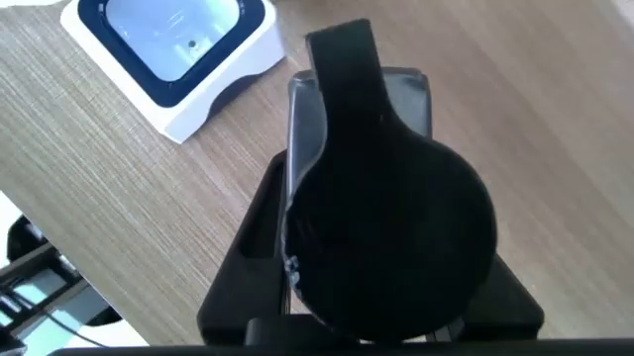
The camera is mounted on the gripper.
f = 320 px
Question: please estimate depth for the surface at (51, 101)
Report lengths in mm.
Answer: Approximately 225mm.

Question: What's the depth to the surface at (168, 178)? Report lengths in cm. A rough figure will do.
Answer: Roughly 23cm.

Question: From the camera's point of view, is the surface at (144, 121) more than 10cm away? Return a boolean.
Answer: true

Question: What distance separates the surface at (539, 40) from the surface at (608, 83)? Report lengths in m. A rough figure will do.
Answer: About 0.07m apart.

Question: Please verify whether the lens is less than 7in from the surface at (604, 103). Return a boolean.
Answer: false

